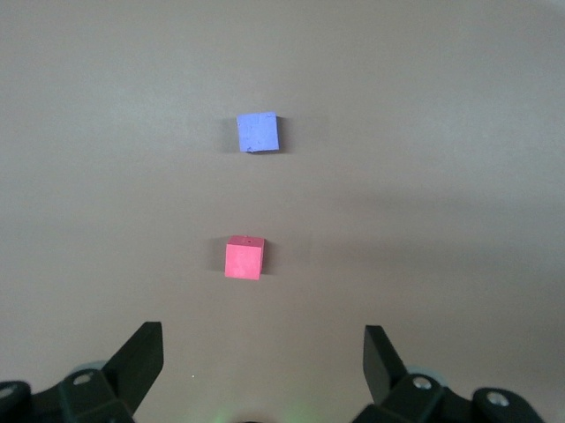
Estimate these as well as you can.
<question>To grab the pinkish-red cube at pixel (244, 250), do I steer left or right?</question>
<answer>left</answer>
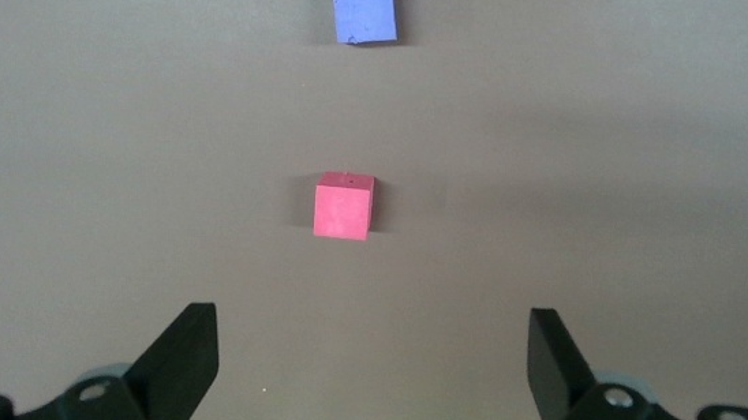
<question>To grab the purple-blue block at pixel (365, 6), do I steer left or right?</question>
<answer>left</answer>
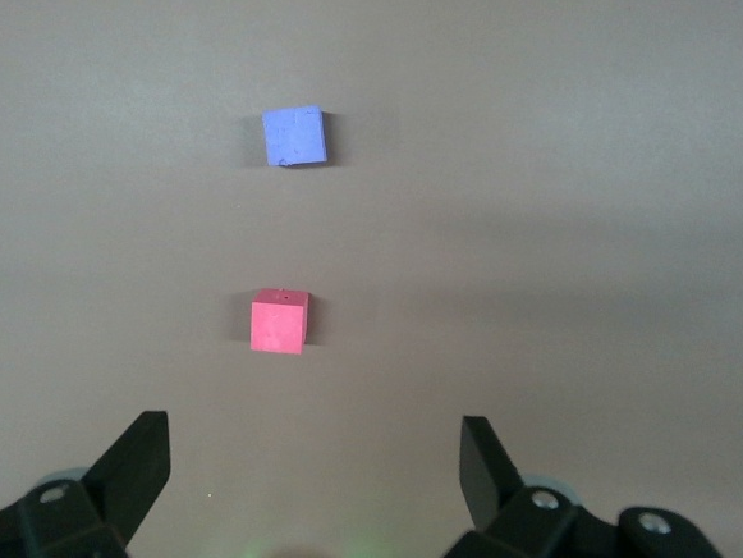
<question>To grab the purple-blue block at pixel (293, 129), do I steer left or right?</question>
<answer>left</answer>
